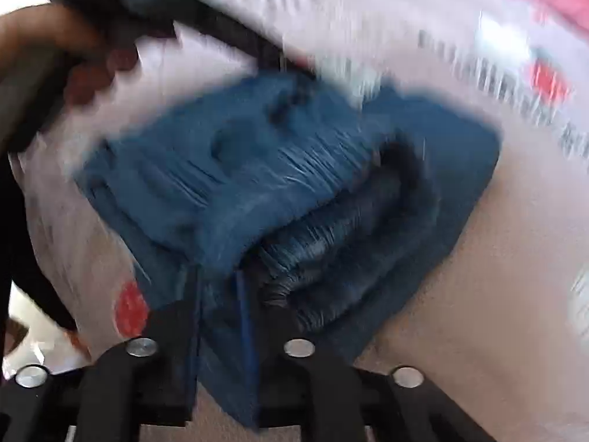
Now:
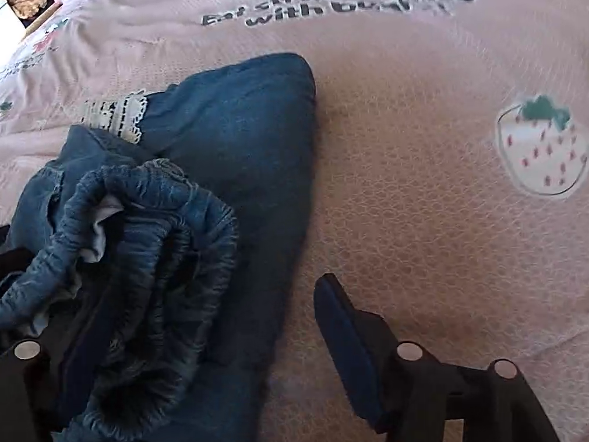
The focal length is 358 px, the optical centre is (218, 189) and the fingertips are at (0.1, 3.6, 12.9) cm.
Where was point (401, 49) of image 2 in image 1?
[553, 172]
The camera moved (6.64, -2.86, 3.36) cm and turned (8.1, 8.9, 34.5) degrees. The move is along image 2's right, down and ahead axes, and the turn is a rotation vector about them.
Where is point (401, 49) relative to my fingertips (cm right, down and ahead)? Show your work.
Same point in image 1: (553, 172)
Lens distortion: too large to triangulate
Estimated depth ≈ 19.5 cm
Right of the camera ≈ 11.7 cm
Down from the camera ≈ -9.0 cm
From the fingertips = (right, down, depth) - fingertips = (11.7, -9.0, 19.5) - (0.1, 3.6, 12.9) = (11.6, -12.6, 6.6) cm
Would closing now pinch that exact spot? no
